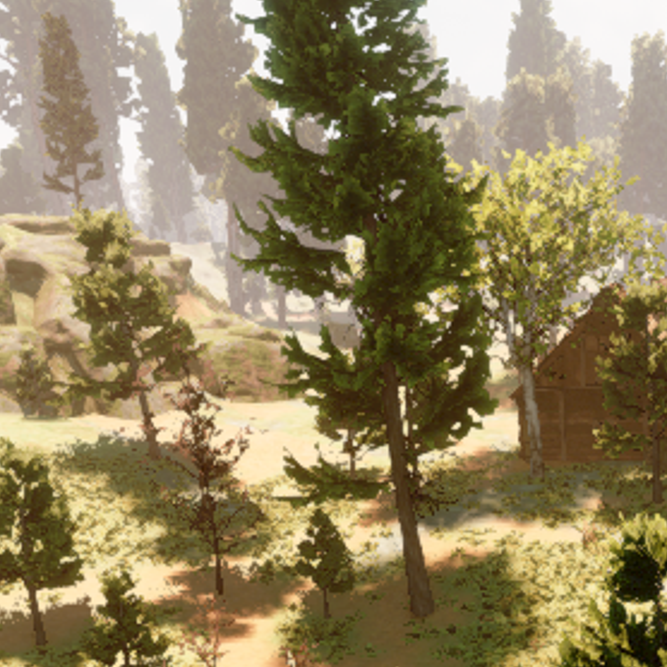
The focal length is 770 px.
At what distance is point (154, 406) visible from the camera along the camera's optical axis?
48.1m

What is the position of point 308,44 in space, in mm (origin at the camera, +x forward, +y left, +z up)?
(21163, 383, 7064)

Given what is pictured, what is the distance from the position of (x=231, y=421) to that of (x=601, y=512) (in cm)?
2541

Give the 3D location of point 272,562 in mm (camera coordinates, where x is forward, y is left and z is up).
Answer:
(29332, 2226, -8919)

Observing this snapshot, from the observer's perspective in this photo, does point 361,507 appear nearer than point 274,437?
Yes

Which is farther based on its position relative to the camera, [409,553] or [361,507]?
[361,507]

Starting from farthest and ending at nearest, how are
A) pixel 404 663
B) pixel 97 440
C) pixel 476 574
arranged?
pixel 97 440 → pixel 476 574 → pixel 404 663

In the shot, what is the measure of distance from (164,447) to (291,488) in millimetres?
7586

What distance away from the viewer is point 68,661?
23.2 m

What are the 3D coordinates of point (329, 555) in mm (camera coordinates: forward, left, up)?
(24222, 42, -7202)

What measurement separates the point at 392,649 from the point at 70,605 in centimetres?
1141

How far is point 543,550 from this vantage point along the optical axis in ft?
85.5

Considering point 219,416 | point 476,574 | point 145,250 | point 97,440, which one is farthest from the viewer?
point 145,250

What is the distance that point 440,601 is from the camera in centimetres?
2449

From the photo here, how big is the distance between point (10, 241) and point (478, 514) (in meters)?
41.9

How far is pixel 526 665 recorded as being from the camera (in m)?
19.9

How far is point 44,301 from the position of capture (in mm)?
50851

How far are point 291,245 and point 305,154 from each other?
98.6 inches

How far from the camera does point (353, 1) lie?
71.9 feet

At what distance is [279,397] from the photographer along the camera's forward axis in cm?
5389

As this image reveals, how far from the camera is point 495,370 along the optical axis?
62.7 metres

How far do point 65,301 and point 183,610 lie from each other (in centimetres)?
2813

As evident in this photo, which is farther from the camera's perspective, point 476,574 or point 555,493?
point 555,493
